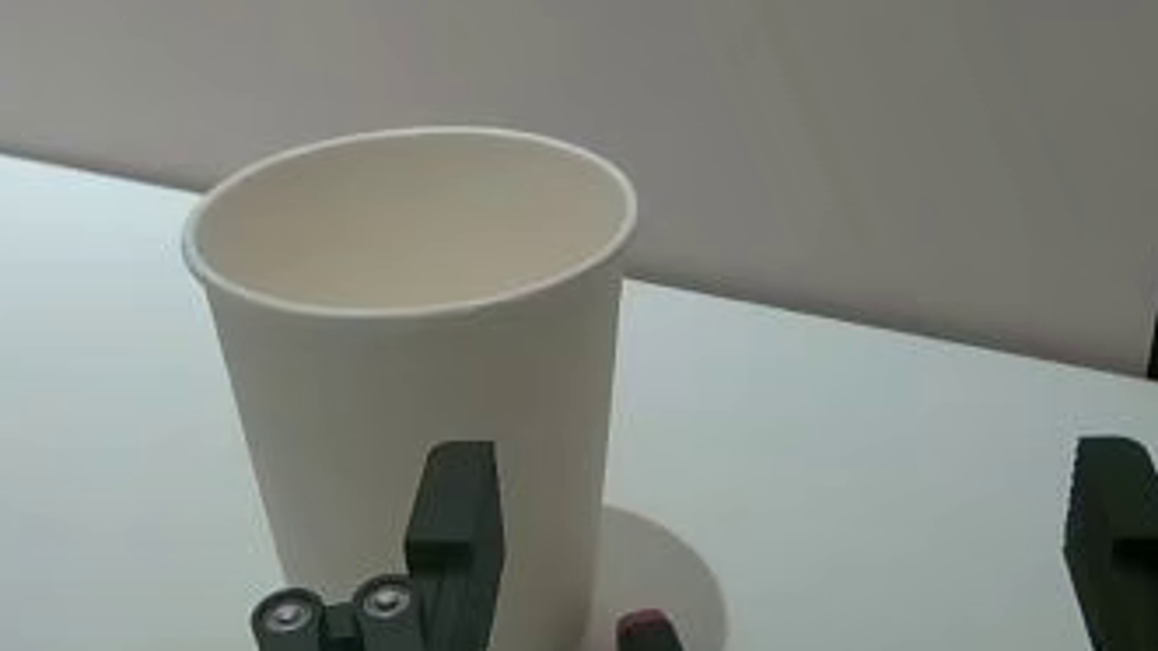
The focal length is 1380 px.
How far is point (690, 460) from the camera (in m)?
0.39
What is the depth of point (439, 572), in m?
0.16
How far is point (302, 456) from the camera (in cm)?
25.6
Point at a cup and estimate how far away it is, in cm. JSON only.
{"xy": [379, 250], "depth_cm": 31.2}
